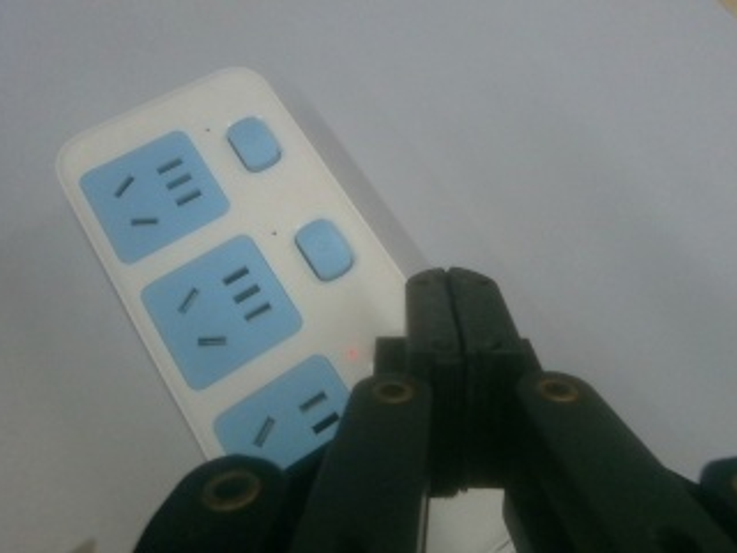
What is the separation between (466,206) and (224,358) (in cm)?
10.2

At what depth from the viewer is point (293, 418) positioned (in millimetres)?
134

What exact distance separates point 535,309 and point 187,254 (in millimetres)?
116

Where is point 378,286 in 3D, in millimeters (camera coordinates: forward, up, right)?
(146, -3, 3)

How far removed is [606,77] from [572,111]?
0.085 ft

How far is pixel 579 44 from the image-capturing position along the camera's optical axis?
213 millimetres

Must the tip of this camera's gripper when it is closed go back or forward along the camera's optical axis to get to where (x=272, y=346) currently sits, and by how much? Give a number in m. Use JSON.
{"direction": "forward", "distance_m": 0.028}

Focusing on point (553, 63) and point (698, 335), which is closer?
point (698, 335)

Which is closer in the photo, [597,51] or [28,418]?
[28,418]

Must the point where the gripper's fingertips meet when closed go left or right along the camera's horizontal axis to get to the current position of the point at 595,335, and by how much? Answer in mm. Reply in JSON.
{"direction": "right", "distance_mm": 64}

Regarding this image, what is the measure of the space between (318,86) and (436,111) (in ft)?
0.158

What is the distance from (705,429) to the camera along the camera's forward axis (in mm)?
163

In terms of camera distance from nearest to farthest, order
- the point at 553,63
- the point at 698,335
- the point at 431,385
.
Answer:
the point at 431,385, the point at 698,335, the point at 553,63

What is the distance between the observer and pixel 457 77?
0.205m

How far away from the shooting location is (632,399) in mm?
166

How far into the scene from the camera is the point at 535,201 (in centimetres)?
18.8

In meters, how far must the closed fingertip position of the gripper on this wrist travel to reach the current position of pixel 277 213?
0.065

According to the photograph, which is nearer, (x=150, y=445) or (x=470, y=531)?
(x=470, y=531)

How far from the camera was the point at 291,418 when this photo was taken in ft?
0.438

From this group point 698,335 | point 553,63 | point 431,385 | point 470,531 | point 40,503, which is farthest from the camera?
point 553,63

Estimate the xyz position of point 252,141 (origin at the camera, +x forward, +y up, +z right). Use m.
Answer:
(0.159, 0.042, -0.036)

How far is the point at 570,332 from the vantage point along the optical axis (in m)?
0.173

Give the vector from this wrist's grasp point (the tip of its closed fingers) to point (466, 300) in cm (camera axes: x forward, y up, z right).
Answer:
(-1.3, 0.2, 0.3)

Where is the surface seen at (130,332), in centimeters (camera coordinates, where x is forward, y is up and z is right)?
(17.0, -1.9, -7.8)

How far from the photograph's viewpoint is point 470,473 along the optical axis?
3.19 inches

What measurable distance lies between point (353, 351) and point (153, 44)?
15.5 cm
